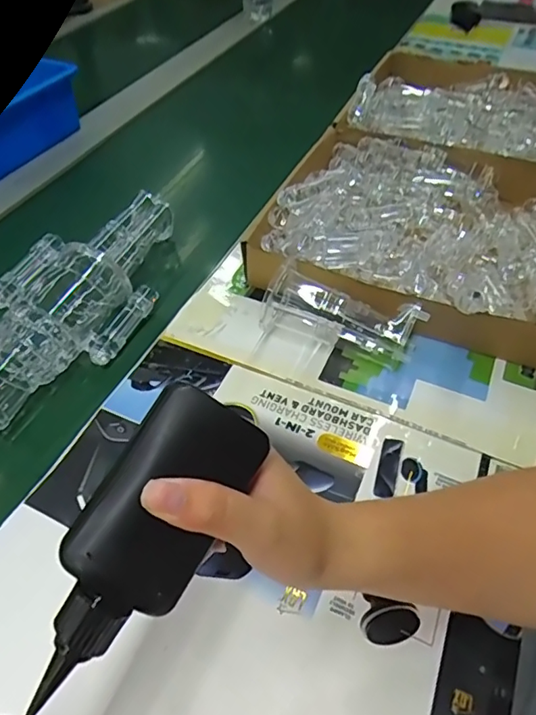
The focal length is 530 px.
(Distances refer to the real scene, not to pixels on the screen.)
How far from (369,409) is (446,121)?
0.42 meters

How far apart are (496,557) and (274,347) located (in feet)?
0.85

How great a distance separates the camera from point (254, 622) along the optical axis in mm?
338

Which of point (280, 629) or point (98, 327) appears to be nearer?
point (280, 629)

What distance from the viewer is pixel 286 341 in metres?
0.49

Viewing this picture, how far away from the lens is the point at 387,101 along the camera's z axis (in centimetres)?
70.8

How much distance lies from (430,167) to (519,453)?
13.94 inches

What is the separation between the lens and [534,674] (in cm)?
44.7

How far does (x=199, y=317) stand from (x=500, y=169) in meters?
0.40

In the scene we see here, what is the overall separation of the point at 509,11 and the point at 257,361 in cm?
133.3

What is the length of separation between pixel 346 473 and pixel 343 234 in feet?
0.87

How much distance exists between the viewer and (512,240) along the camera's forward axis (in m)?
0.55

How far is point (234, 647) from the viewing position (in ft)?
1.08

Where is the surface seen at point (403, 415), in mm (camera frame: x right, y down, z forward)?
(111, 46, 448)

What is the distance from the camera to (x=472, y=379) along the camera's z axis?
46.5 centimetres

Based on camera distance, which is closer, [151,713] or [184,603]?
[151,713]

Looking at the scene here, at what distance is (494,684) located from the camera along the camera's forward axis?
327mm

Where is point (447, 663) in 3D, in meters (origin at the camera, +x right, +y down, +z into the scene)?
(0.106, 0.180, 0.333)

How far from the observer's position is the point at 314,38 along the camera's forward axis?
53.76 inches

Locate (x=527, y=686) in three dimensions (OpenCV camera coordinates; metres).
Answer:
(0.202, 0.256, 0.443)

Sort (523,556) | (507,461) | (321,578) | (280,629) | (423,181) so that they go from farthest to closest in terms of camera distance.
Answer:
(423,181) → (507,461) → (280,629) → (523,556) → (321,578)

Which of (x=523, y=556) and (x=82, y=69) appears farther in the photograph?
(x=82, y=69)

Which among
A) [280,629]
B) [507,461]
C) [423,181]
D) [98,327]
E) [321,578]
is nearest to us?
[321,578]
